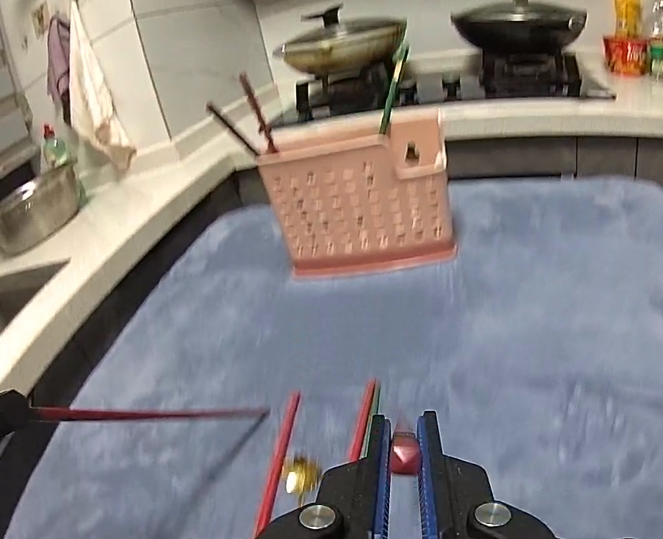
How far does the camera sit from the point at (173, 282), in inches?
23 inches.
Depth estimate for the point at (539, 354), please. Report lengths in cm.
33 centimeters.
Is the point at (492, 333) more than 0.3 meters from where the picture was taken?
Yes.
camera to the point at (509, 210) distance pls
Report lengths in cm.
52 centimeters.
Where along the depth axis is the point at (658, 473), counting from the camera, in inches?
8 inches.
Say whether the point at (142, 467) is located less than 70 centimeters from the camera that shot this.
Yes.
